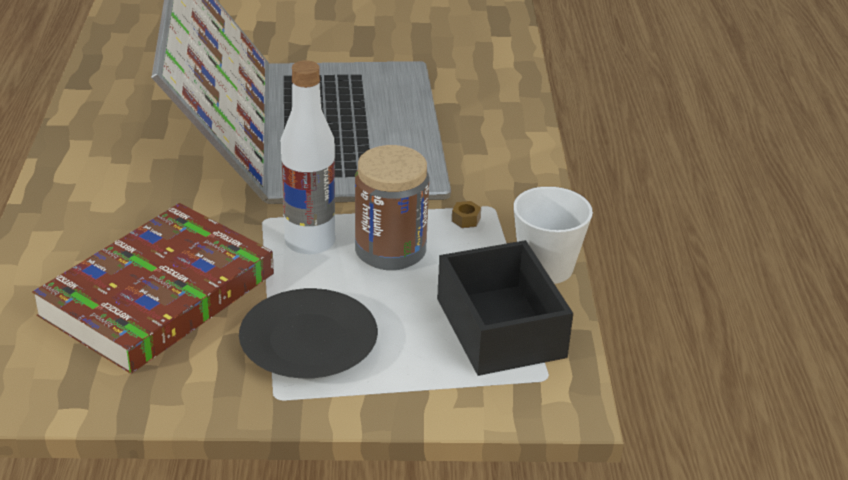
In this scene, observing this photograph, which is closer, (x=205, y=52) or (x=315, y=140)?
(x=315, y=140)

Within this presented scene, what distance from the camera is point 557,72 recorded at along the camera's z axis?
3.10m

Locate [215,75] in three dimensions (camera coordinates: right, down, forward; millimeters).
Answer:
(-264, -209, 1599)

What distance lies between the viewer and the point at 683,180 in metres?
2.73

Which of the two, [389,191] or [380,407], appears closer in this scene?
[380,407]

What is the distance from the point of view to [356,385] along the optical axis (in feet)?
4.26

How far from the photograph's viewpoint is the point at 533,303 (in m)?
1.40

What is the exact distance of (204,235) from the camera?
1444 millimetres

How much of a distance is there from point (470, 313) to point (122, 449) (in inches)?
14.71

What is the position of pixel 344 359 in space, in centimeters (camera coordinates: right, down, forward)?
(-8.3, 12.5, 131.5)

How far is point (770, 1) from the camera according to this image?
3466 millimetres

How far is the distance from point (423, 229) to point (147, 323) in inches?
12.98

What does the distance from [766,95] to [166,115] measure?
5.841 ft

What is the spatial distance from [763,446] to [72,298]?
1.23 meters

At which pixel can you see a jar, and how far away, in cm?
(391, 207), 139.7 cm

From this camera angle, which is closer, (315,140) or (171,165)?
(315,140)

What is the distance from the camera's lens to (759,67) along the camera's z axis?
10.354 feet

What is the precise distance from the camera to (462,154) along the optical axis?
5.458ft

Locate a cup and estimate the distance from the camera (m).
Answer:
[553, 216], 1.471 m
